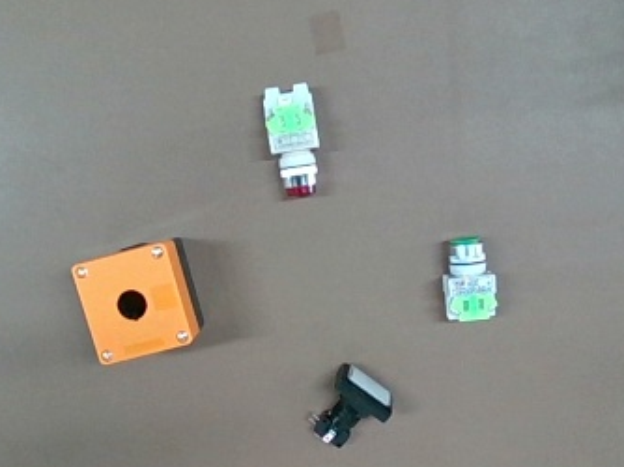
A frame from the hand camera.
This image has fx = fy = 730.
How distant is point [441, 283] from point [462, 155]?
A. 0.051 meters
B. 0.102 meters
B.
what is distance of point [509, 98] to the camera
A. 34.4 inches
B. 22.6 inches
B.
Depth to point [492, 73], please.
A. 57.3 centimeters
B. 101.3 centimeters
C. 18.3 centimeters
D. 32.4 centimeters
A.
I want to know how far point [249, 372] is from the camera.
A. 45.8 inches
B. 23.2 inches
B.
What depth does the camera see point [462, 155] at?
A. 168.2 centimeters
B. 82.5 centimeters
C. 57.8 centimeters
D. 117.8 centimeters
C.
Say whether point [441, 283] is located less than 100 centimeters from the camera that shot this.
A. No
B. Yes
B.
